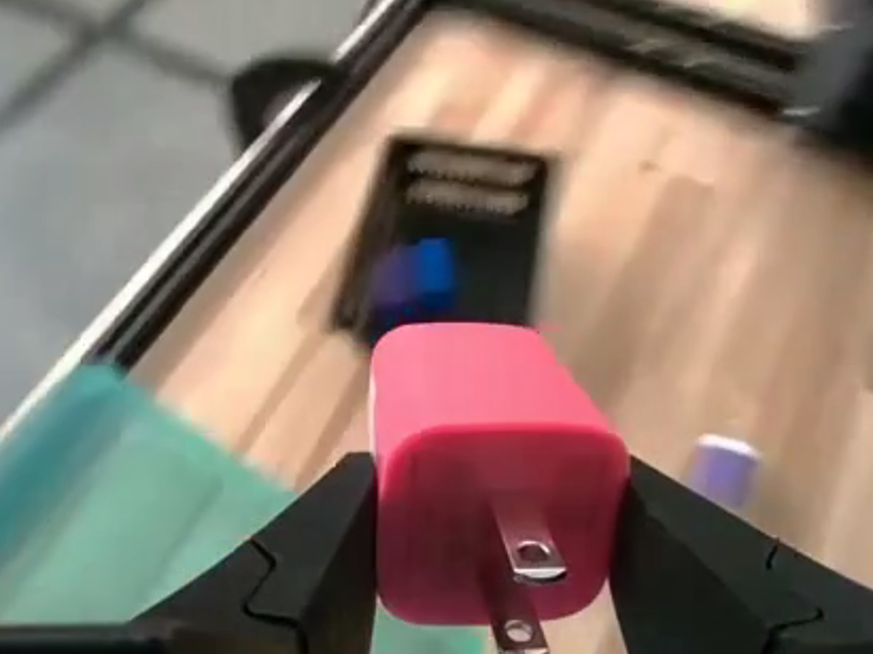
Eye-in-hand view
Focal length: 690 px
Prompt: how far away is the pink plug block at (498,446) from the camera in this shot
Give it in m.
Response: 0.086 m

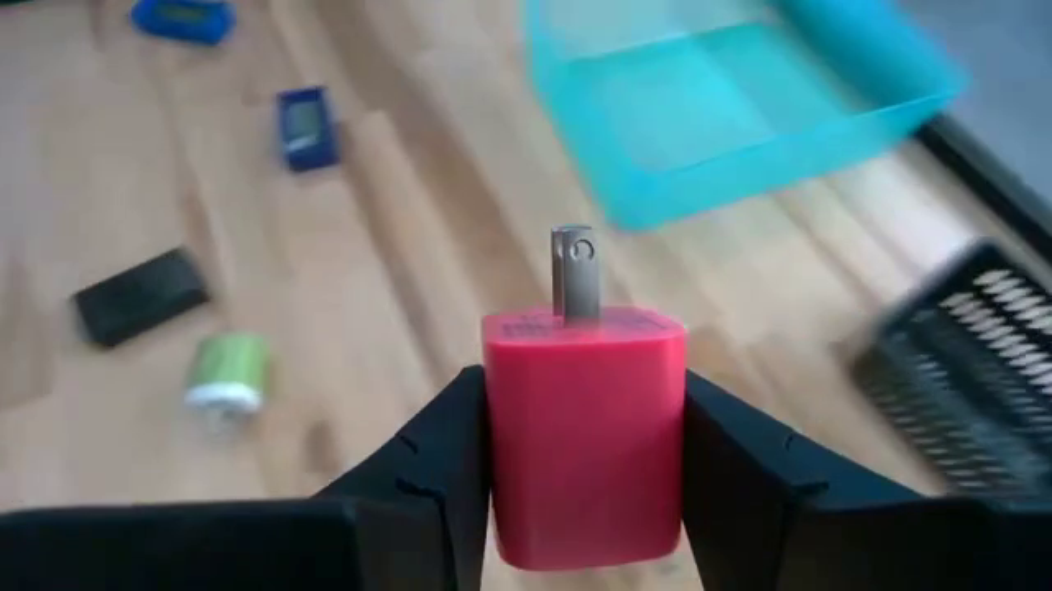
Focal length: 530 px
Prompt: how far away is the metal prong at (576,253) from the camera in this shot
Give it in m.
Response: 0.092 m

